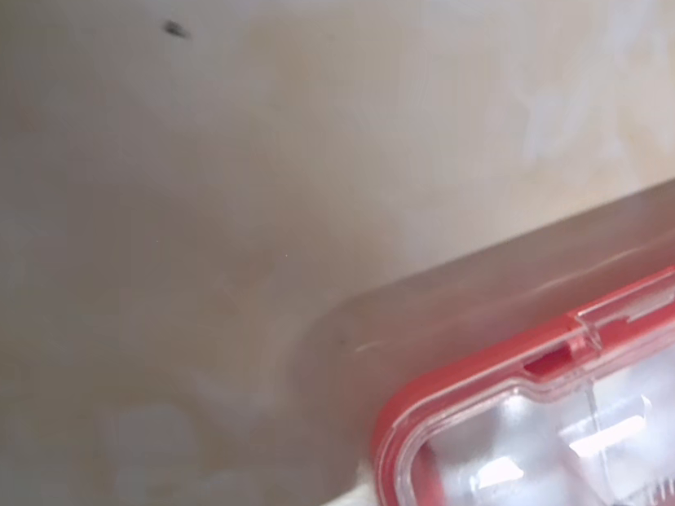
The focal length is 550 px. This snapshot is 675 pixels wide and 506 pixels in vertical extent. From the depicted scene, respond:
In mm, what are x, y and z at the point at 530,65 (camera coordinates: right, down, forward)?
(38, -35, 101)

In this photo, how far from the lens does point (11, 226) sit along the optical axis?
0.308 ft

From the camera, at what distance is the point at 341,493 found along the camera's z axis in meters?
0.112

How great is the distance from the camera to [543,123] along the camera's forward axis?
10.4 centimetres

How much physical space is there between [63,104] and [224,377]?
46 millimetres

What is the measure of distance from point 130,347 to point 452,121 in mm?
65

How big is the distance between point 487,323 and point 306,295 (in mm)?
37

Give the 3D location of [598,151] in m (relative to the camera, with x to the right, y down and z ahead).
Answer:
(0.056, -0.020, 0.107)

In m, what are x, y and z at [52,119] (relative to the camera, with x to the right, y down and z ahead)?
(-0.039, -0.018, 0.092)

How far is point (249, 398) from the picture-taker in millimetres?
105

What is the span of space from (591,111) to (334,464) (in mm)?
84

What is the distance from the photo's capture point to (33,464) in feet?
0.331

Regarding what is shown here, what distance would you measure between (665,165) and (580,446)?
0.062m

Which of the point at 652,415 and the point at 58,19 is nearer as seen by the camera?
the point at 58,19

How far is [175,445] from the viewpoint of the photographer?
0.341 ft

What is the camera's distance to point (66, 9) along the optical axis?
0.089m

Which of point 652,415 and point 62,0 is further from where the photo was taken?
point 652,415

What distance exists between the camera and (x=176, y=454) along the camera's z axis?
0.342ft

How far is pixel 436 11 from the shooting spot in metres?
0.097

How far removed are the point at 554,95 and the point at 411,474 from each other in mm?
74
